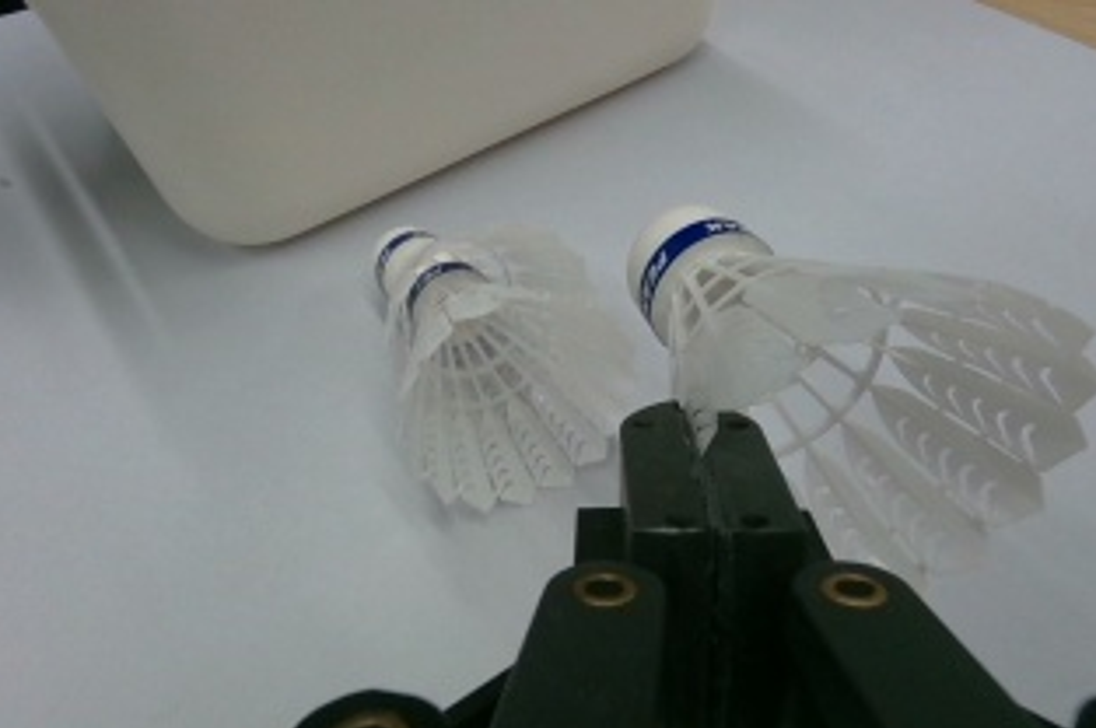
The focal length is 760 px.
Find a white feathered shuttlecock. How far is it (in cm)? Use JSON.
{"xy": [912, 376], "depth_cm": 13.3}
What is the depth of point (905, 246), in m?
0.265
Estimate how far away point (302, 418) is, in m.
0.231
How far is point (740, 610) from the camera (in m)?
0.078
